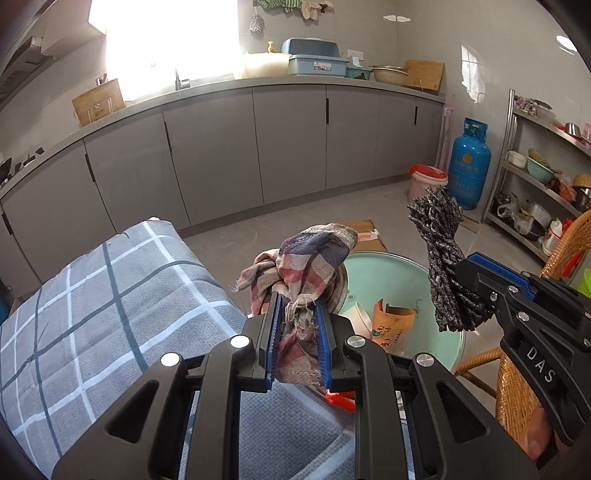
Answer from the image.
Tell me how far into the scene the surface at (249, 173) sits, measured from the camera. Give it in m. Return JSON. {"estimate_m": 1.130}
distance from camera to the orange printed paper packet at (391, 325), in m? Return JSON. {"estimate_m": 0.280}
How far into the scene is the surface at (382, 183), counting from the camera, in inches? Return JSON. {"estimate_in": 62.8}
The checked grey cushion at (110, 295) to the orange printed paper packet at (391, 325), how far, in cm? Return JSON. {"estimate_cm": 40.9}
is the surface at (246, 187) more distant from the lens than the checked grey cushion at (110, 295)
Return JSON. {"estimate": true}
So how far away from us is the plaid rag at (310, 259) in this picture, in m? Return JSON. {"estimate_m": 0.114}
